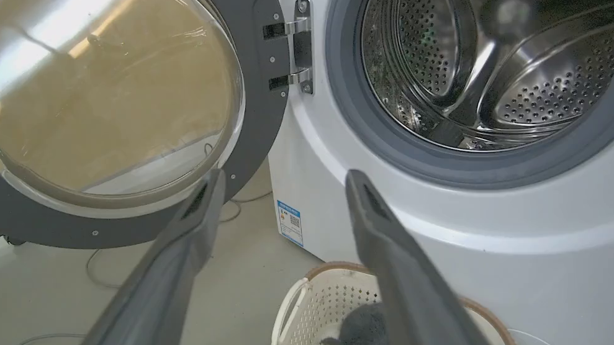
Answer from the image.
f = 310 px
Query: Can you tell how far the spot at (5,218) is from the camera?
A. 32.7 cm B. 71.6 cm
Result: A. 32.7 cm
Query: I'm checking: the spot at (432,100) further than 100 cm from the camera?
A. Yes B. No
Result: B. No
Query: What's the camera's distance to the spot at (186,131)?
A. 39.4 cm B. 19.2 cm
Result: A. 39.4 cm
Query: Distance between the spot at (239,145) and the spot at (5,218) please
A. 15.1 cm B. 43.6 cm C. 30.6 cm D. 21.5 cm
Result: C. 30.6 cm
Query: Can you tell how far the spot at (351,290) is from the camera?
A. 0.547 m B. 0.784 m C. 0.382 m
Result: A. 0.547 m
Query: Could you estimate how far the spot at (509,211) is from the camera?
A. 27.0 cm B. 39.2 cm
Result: B. 39.2 cm
